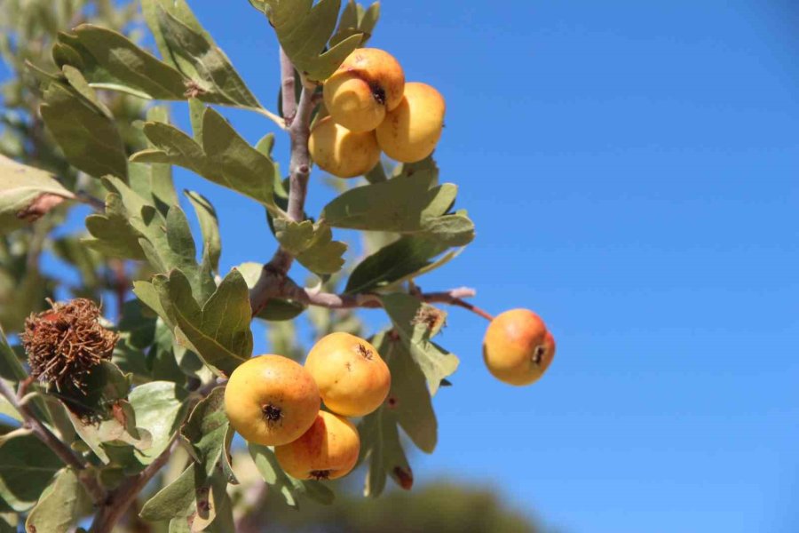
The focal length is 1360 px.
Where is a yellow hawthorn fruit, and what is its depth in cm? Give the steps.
Pixel: (271, 400)
Endpoints: (225, 395), (319, 404)
Size in the image = √((319 - 225)² + (404 - 395)²) = 94 px
Physical size ≈ 1.9 cm
Distance from the camera = focal length × physical size / size in the image = 1360 × 1.9 / 94 = 27.5 cm
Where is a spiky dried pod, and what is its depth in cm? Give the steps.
Pixel: (67, 343)
Endpoints: (30, 370), (99, 315)
Size in the image = √((99 - 30)² + (370 - 315)²) = 88 px
Physical size ≈ 2.0 cm
Distance from the camera = focal length × physical size / size in the image = 1360 × 2.0 / 88 = 30.9 cm
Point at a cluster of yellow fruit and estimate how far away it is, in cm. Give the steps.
Pixel: (299, 400)
Endpoints: (233, 428), (390, 375)
Size in the image = √((390 - 233)² + (428 - 375)²) = 166 px
Physical size ≈ 3.4 cm
Distance from the camera = focal length × physical size / size in the image = 1360 × 3.4 / 166 = 27.9 cm
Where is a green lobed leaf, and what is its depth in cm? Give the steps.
Pixel: (403, 209)
Endpoints: (328, 203), (470, 221)
Size in the image = √((470 - 328)² + (221 - 203)²) = 143 px
Physical size ≈ 3.4 cm
Distance from the camera = focal length × physical size / size in the image = 1360 × 3.4 / 143 = 32.3 cm
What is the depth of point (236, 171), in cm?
30.9
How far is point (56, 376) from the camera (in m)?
0.30
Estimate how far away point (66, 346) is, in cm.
29.7
